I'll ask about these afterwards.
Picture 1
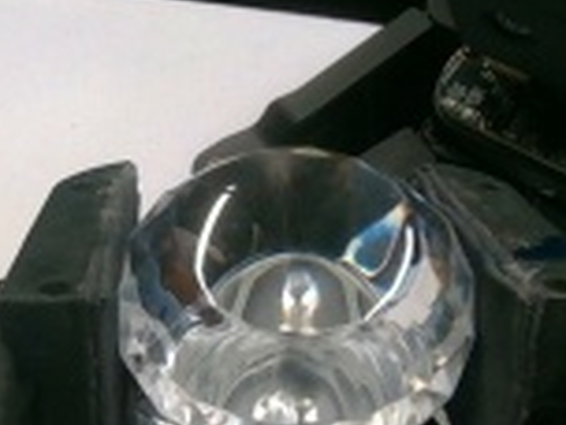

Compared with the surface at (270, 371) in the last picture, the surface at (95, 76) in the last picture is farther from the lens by 12.3 inches.
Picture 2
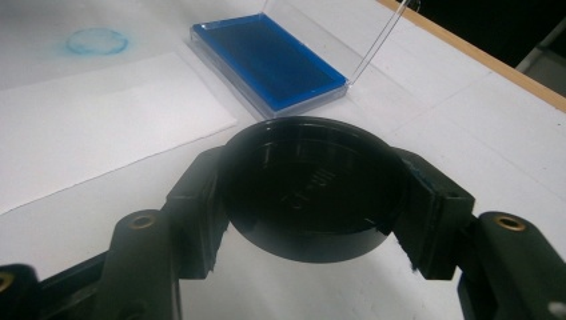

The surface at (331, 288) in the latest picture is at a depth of 6.2 inches.
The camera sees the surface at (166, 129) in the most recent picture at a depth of 8.1 inches.
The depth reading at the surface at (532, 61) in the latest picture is 52.6 inches.
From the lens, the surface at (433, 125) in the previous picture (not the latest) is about 5.9 inches away.
